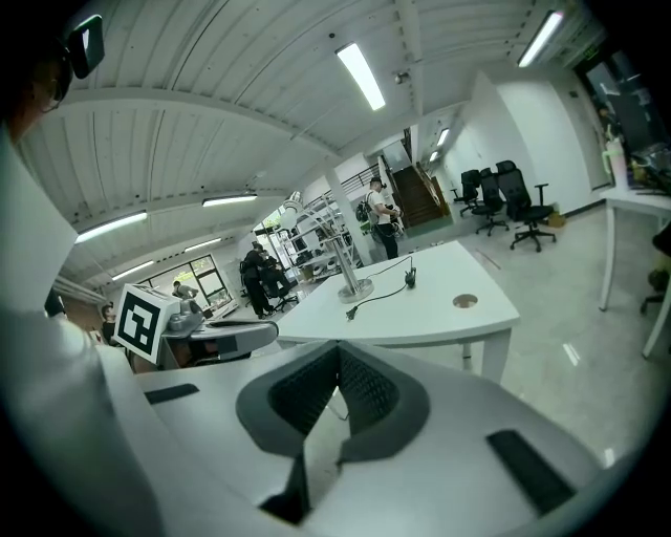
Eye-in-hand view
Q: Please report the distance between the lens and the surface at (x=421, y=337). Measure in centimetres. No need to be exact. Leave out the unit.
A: 29
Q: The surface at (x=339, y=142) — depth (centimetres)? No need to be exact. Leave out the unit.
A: 289
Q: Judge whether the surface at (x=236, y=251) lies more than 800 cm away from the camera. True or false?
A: false
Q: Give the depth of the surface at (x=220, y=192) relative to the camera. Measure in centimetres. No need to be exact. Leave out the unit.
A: 267
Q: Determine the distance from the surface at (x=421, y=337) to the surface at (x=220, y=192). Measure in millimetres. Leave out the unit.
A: 3871
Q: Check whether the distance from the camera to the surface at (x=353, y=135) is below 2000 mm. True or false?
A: false
